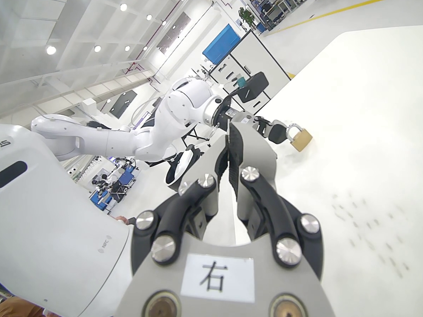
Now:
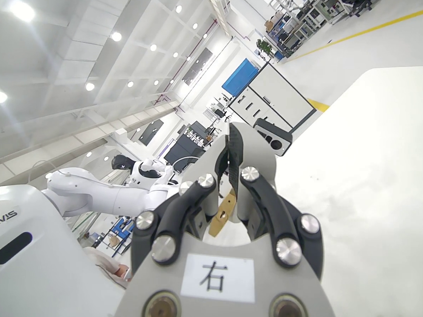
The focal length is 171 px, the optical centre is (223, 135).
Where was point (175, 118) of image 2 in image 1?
[150, 89]
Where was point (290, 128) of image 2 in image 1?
[268, 99]
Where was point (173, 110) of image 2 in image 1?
[148, 81]
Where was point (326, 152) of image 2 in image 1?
[303, 101]
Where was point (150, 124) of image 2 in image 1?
[122, 95]
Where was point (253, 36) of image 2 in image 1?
[236, 4]
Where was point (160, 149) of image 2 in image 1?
[134, 122]
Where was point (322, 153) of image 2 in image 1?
[299, 102]
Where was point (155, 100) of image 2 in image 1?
[127, 68]
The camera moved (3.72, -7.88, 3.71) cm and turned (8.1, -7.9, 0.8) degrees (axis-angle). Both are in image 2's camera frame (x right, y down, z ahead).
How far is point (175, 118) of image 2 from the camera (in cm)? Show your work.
Same point in image 1: (150, 89)
Lens distortion: small
Corrected for the turn = (150, 89) rotated by (-8.1, 7.9, -0.8) degrees = (178, 116)
Parallax in x = 178 - 175 = 3 px, too small to triangulate
Depth by eye ≈ 596.7 cm
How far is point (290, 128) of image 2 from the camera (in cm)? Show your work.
Same point in image 1: (268, 99)
Lens distortion: small
Corrected for the turn = (268, 99) rotated by (-8.1, 7.9, -0.8) degrees = (293, 122)
Parallax in y = 122 - 128 = -6 px, too small to triangulate
Depth by eye ≈ 219.0 cm
